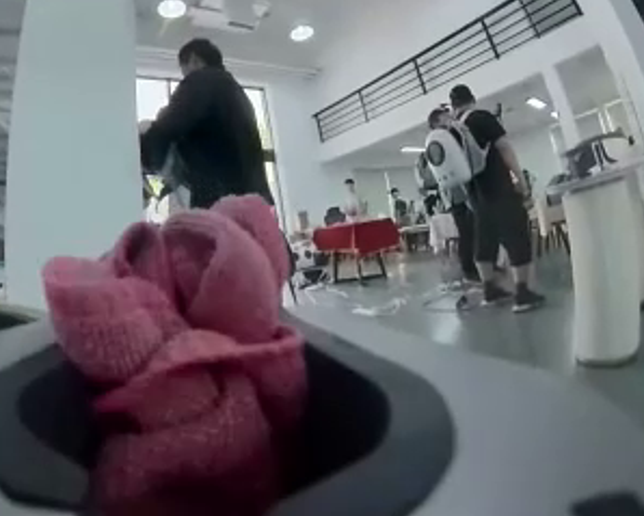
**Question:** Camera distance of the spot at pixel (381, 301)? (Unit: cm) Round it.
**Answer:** Around 314 cm

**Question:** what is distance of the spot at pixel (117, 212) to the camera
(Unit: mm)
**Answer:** Around 520 mm

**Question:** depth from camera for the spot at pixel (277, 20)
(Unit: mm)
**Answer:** Around 5611 mm

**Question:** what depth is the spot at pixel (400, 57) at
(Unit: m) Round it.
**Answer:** Around 5.86 m

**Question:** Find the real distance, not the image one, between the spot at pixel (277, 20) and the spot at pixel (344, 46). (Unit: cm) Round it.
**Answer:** Around 179 cm

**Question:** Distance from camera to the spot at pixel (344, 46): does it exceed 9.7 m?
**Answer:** No

